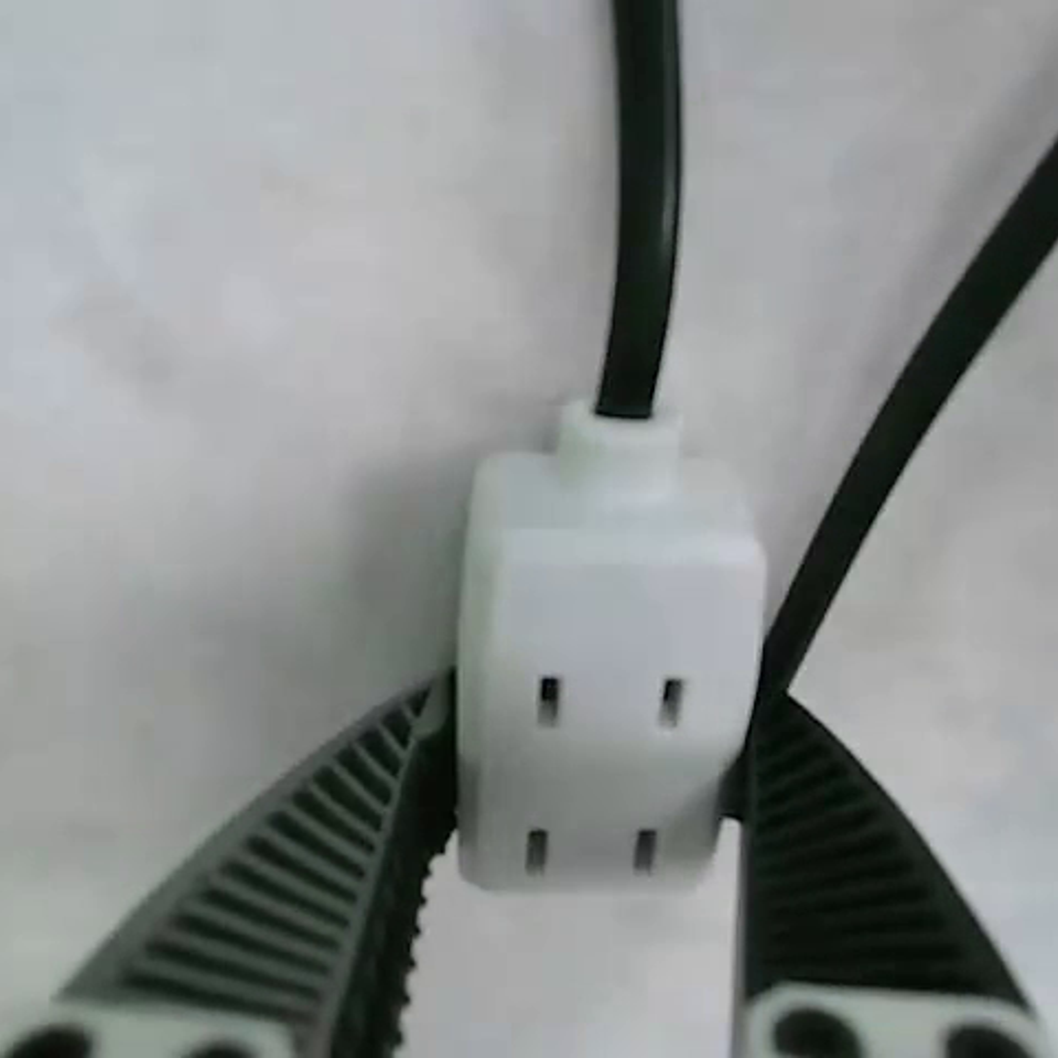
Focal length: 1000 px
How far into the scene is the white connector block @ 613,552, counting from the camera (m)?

0.096

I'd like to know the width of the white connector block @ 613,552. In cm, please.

3.0

